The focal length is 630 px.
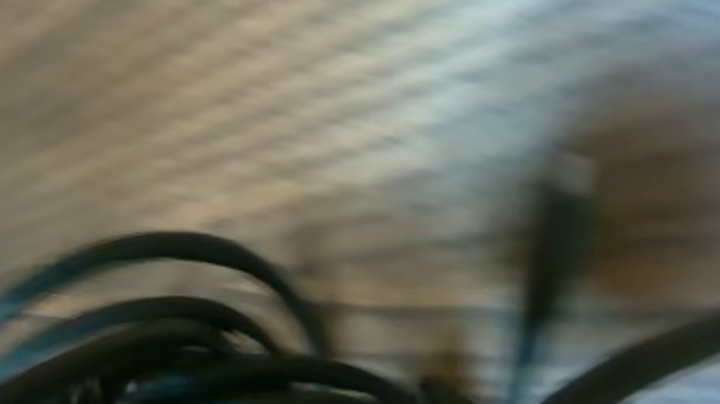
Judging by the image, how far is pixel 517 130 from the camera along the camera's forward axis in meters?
0.122

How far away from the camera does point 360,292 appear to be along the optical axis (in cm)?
13.8

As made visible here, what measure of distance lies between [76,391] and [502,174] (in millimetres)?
84

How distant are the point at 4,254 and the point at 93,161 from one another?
0.165ft

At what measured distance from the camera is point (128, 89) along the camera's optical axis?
6.04 inches

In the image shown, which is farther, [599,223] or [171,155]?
[171,155]

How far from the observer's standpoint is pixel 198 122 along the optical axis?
0.483ft

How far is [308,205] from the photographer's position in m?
0.140

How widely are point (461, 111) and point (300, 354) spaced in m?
0.063

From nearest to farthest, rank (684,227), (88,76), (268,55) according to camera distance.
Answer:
(684,227), (268,55), (88,76)

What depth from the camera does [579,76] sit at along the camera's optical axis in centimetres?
11.6

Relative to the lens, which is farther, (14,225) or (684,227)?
(14,225)

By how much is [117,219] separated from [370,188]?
0.239ft

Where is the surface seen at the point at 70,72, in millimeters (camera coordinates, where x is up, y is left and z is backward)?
(35, 79, -160)

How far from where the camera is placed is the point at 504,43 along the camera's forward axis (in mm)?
120

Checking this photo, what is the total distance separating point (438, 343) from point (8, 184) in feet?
0.434

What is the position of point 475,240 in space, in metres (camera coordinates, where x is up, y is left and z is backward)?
(-0.007, -0.022, -0.128)

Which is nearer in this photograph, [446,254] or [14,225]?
[446,254]

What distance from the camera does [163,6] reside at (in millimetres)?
146

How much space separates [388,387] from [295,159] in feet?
0.174

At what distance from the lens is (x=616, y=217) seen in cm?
11.8

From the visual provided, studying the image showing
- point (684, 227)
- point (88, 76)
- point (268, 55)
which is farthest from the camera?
point (88, 76)

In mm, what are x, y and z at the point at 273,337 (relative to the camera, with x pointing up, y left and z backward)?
(-32, 21, -148)
